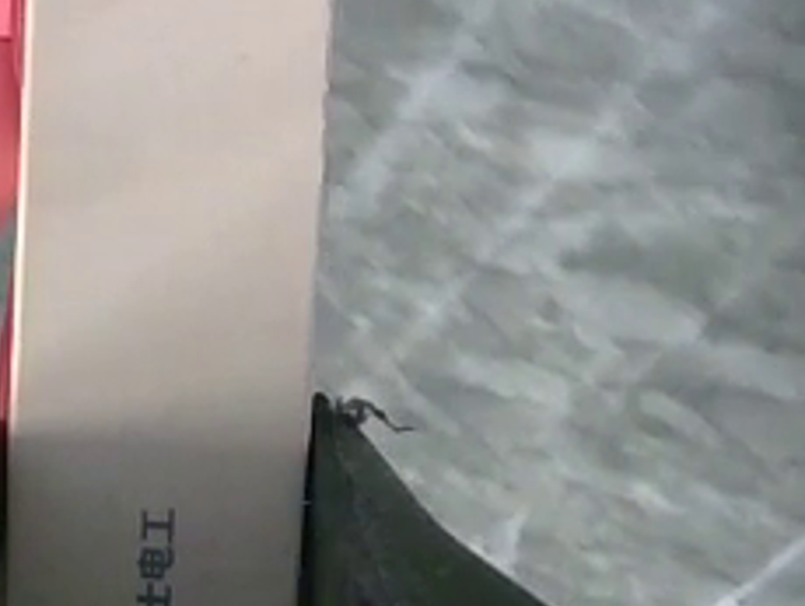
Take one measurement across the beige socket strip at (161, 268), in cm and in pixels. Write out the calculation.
True span ≈ 2.7 cm
Edges: (18, 262), (312, 275)
Span in the image = √((312 − 18)² + (275 − 262)²) = 294 px
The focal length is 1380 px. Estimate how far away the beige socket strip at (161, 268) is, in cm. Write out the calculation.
Depth = focal length × true span ÷ span in the image = 1380 × 2.7 ÷ 294 = 12.7 cm
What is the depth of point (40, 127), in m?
0.126
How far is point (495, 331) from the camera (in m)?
0.269
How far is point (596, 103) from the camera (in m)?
0.233
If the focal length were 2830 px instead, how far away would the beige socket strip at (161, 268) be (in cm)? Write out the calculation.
Depth = focal length × true span ÷ span in the image = 2830 × 2.7 ÷ 294 = 26.0 cm
